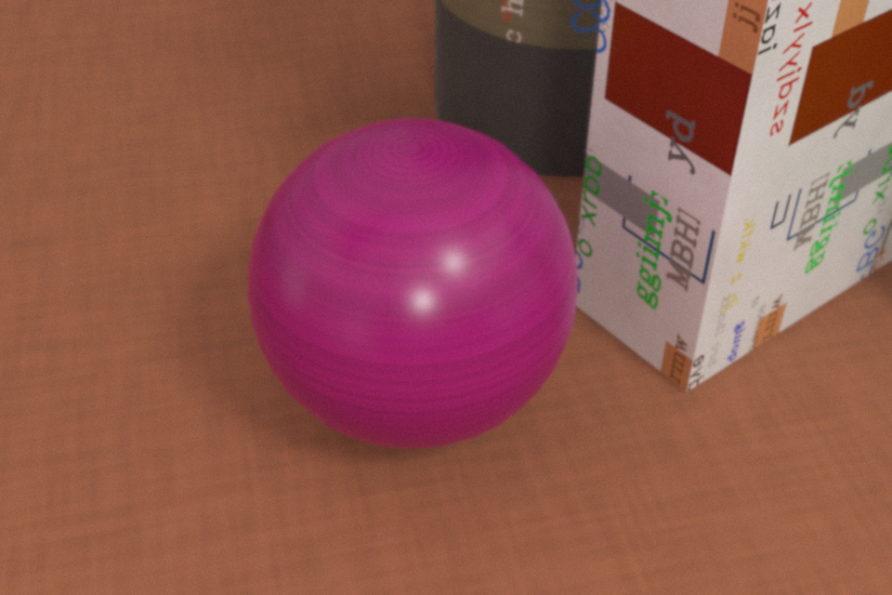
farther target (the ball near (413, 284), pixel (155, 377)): pixel (155, 377)
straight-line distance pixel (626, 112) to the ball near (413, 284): 2.5 in
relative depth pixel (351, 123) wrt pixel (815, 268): 2.9 in
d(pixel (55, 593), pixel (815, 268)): 7.0 in
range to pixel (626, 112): 9.2 in
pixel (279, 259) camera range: 8.3 in
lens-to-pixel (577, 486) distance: 9.3 in
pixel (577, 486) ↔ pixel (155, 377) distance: 3.9 in
